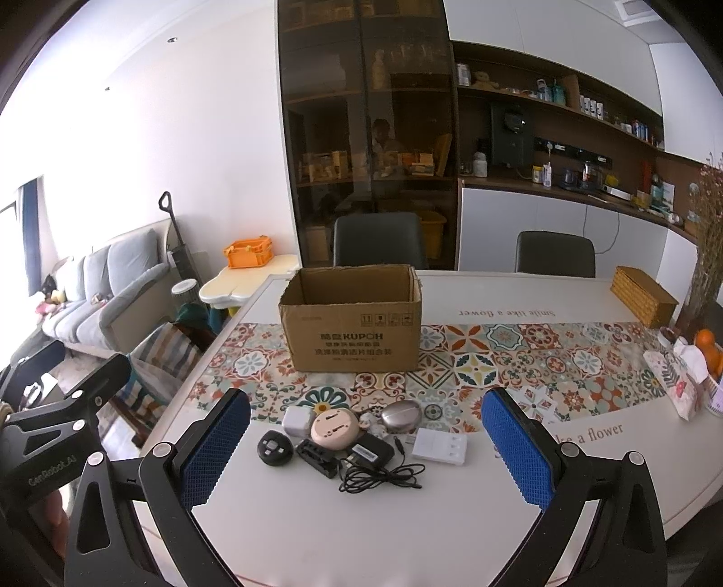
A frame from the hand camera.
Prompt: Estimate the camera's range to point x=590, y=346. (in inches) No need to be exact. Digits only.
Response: 20

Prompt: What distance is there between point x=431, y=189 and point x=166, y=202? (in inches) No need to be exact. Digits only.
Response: 70

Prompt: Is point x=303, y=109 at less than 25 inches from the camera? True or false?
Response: False

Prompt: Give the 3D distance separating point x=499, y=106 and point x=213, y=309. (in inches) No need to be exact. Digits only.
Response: 80

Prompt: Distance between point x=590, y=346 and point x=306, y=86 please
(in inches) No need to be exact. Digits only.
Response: 60

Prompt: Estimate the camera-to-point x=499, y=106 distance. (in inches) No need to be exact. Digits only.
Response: 44

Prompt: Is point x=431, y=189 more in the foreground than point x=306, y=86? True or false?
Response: False

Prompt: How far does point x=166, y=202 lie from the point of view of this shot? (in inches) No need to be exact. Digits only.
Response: 58

